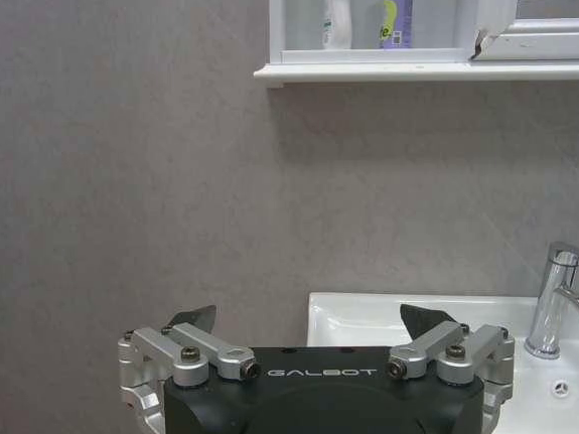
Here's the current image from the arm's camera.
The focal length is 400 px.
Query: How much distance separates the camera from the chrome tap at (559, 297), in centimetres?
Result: 61.7cm.
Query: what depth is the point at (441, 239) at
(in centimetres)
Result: 70.3cm.
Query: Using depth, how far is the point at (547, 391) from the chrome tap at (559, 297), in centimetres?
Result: 14.8cm.
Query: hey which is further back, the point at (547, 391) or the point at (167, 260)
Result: The point at (167, 260).
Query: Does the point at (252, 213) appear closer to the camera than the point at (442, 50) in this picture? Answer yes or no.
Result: No.
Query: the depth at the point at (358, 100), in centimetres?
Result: 66.0cm.
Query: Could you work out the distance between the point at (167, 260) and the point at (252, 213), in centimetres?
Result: 19.1cm.
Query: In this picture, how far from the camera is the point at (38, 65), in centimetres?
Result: 69.2cm.
